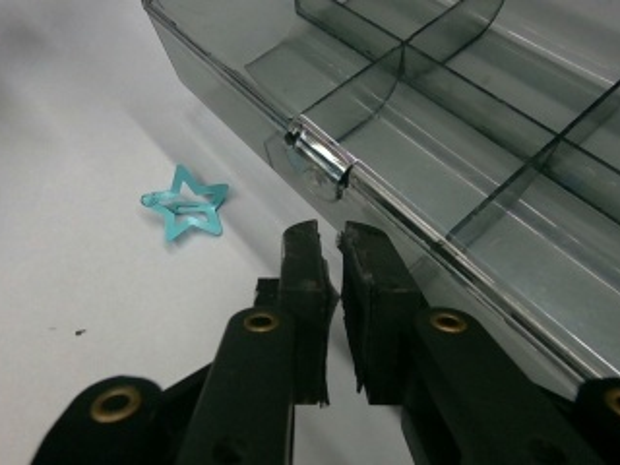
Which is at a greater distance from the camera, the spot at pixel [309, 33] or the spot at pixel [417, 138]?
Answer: the spot at pixel [309, 33]
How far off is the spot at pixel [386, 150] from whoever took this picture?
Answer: 15.5 centimetres
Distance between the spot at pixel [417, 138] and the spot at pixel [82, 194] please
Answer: 13.0 centimetres
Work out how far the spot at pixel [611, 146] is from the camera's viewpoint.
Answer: 14.6 centimetres
